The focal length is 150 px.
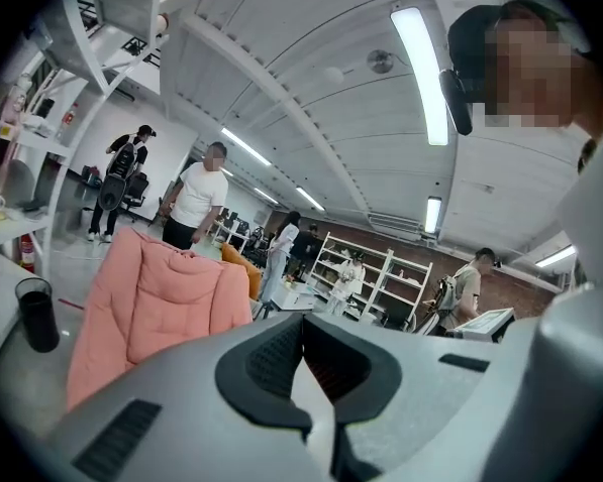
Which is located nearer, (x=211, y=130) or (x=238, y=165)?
(x=211, y=130)

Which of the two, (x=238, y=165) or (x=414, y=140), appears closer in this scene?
(x=414, y=140)

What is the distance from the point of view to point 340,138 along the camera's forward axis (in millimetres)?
2088

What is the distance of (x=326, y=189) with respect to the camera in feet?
13.094

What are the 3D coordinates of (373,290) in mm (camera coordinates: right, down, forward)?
(1739, 1216, 3405)

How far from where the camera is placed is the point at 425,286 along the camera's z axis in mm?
2945

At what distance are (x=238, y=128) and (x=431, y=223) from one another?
14.077ft

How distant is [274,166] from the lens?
3917 millimetres

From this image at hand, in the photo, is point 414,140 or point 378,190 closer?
point 414,140

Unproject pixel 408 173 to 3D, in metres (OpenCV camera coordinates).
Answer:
(1.731, -1.091, 2.057)

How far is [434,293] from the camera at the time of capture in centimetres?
275.3

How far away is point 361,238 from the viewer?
175.12 inches

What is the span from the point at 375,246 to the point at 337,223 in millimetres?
1532

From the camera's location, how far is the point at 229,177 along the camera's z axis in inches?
185.98

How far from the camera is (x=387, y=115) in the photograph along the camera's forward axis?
133.7cm

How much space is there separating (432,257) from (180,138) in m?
7.196

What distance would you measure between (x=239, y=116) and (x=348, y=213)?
12.275 ft

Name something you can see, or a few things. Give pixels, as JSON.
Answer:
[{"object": "pink chair", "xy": [147, 299]}]
